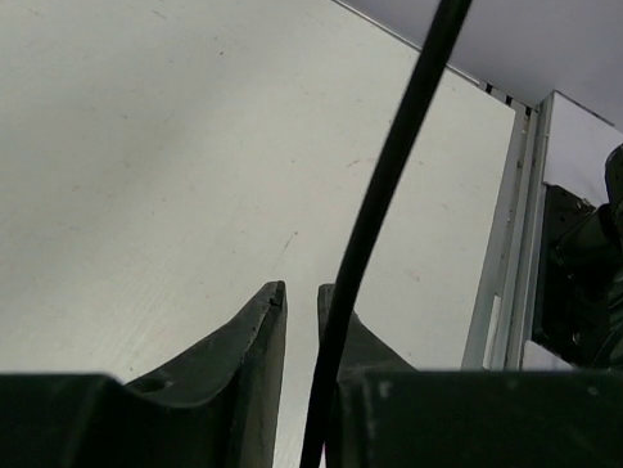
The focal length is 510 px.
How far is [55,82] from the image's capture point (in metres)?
0.386

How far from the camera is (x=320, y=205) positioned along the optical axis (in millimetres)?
411

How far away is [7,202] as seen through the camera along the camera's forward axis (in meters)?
0.319

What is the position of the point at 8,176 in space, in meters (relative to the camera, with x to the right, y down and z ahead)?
(-0.198, -0.037, 0.330)

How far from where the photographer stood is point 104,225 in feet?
1.096

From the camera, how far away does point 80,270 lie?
312 millimetres

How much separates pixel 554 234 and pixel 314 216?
248 millimetres

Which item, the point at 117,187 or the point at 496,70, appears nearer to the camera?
the point at 117,187

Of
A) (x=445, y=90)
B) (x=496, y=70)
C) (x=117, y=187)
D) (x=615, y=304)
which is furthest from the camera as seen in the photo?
(x=496, y=70)

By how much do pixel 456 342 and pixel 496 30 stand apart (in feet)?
1.401

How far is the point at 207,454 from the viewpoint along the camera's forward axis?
57 millimetres

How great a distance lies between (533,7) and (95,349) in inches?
23.30

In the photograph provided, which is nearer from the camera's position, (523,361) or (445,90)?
(523,361)

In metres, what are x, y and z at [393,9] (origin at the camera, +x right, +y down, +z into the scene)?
(0.105, -0.287, 0.643)

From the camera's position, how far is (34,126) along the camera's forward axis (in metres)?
0.357

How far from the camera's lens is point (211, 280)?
0.339 metres

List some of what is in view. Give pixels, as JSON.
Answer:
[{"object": "thin cable", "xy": [406, 130]}]

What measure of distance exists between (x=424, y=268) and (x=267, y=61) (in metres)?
0.250
